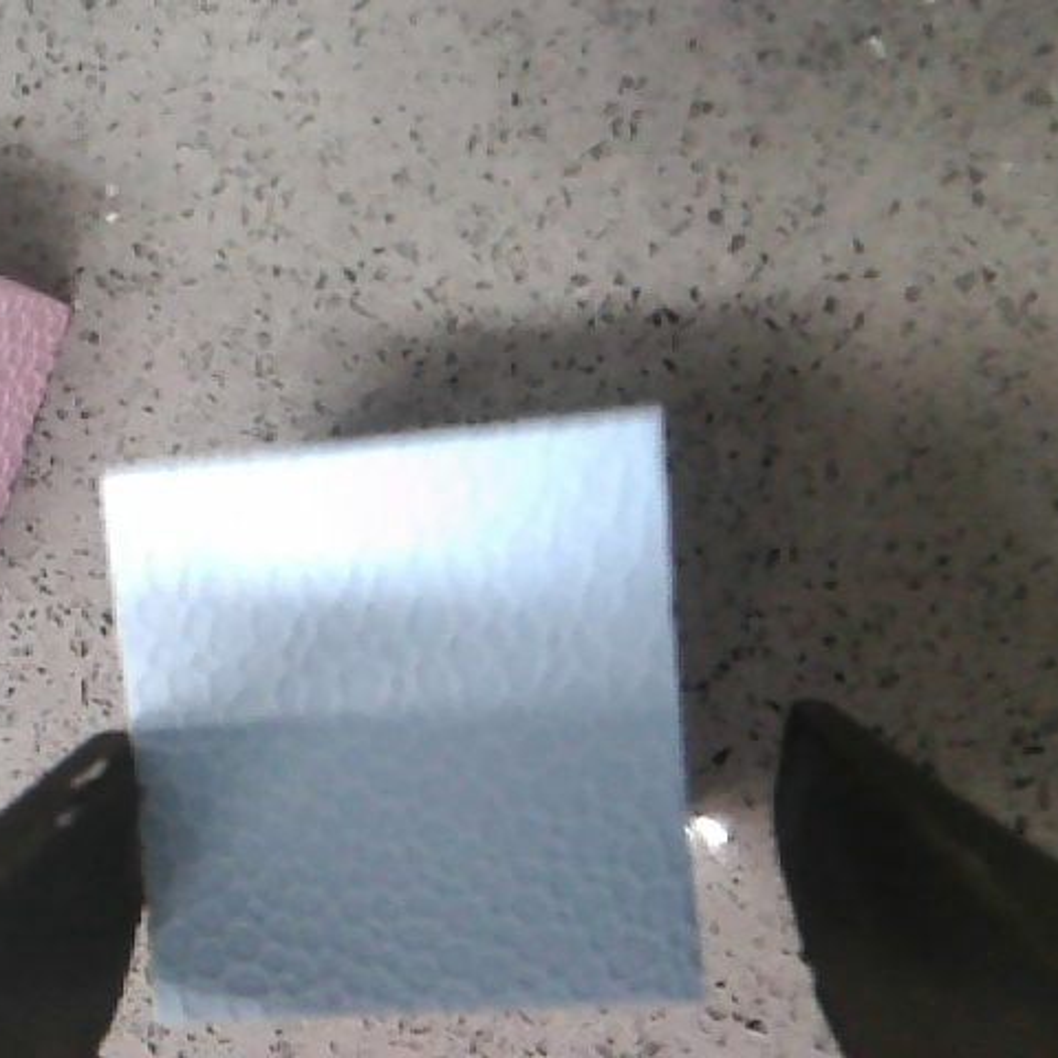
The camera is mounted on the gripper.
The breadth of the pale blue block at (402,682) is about 56 millimetres.
